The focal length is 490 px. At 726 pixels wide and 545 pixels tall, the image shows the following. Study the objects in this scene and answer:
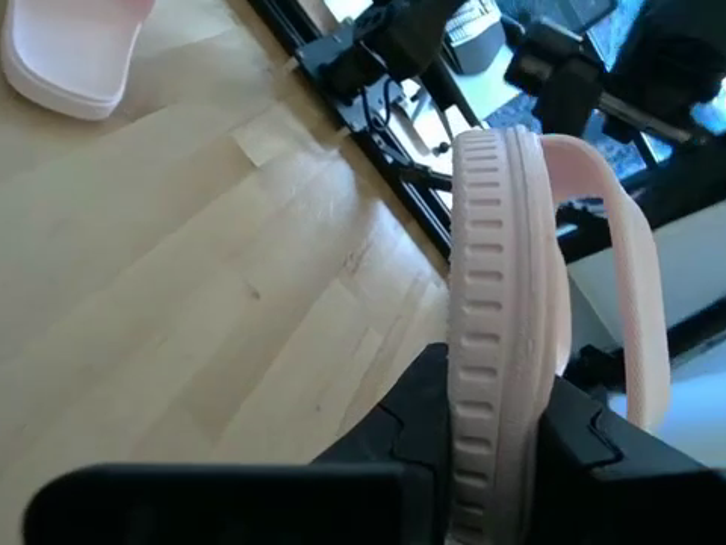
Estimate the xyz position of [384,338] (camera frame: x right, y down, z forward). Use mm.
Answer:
(28, 79, 590)

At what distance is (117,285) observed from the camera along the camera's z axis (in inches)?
15.34

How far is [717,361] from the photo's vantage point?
10.125 ft

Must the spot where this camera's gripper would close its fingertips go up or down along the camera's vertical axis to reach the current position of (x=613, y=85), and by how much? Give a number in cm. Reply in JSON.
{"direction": "up", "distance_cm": 14.5}

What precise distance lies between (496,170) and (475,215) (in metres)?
0.011

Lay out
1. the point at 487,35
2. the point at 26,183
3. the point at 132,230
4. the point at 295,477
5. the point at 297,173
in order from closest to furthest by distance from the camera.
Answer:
the point at 295,477
the point at 26,183
the point at 132,230
the point at 297,173
the point at 487,35

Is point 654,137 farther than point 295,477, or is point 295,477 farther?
point 654,137

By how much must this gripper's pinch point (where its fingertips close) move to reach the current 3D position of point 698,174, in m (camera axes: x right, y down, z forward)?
(0.203, -0.086, 0.197)

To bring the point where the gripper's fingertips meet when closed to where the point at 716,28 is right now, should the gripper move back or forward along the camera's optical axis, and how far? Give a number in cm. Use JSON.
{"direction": "forward", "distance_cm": 15.5}

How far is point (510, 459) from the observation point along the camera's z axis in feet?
0.224

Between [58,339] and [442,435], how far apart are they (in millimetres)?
356

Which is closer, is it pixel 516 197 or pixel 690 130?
pixel 516 197

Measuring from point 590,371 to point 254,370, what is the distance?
1.918ft

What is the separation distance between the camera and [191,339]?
416mm

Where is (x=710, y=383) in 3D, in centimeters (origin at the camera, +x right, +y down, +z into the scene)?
(236.5, 76.0, 307.8)

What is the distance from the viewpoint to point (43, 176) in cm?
38.1

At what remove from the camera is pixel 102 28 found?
1.412 ft

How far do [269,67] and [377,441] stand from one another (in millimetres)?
634

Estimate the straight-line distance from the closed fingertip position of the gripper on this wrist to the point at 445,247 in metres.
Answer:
0.647

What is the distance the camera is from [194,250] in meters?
0.449

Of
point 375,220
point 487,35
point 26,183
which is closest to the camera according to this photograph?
point 26,183

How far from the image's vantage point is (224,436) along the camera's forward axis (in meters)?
0.405

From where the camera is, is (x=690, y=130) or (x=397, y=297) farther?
(x=397, y=297)

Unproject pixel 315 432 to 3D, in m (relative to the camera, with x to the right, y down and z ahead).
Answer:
(-0.044, 0.151, 0.469)

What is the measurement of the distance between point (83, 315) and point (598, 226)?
1.890 feet

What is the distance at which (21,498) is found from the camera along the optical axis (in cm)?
30.5

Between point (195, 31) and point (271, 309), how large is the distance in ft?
1.044
